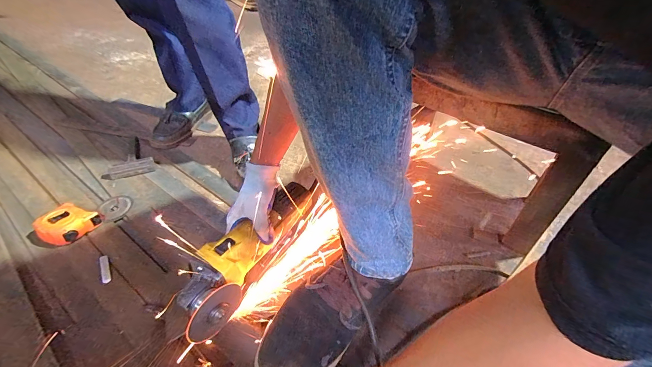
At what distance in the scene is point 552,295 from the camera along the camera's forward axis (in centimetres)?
19.1

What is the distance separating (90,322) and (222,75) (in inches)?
20.14

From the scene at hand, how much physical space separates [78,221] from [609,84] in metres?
0.842

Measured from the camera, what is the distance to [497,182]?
786mm

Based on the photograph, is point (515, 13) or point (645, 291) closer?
point (645, 291)

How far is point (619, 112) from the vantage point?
0.290 metres

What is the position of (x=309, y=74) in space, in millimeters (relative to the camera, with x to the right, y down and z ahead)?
(-13, -85, 234)

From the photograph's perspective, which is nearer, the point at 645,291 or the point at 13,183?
the point at 645,291

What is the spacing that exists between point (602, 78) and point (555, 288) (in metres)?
0.229

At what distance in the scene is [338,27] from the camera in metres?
0.205

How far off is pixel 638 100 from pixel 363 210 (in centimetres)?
26.2

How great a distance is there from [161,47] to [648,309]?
0.984 metres

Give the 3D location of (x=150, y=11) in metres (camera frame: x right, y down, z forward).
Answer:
(-0.442, -0.435, 0.755)

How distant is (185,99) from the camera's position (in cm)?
86.1

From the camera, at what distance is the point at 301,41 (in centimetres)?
21.8

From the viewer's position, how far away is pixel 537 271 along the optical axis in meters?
0.216

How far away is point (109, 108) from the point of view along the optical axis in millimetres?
1058

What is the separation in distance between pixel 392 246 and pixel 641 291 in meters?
0.230

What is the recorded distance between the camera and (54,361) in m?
0.405

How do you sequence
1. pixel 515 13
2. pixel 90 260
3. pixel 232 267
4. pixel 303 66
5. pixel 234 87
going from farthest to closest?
pixel 234 87
pixel 90 260
pixel 232 267
pixel 515 13
pixel 303 66

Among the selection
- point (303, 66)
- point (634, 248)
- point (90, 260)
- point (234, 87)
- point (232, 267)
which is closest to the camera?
point (634, 248)

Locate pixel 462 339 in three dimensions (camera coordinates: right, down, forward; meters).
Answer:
(0.113, 0.129, 0.247)

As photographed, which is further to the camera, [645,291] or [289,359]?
[289,359]
